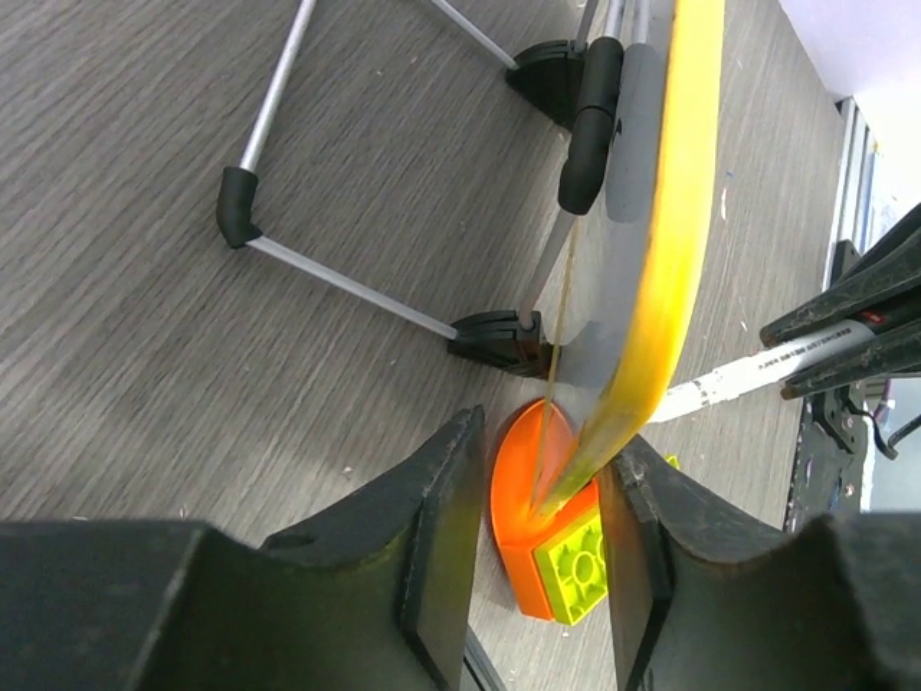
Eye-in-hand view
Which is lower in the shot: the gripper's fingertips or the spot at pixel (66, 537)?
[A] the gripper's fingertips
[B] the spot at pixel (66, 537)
B
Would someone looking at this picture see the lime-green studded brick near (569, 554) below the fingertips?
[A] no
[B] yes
B
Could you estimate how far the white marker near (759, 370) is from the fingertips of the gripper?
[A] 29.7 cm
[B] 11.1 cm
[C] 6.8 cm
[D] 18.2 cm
C
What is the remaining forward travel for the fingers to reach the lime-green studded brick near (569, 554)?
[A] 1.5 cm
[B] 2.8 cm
A
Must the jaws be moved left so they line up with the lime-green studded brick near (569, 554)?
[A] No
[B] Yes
A
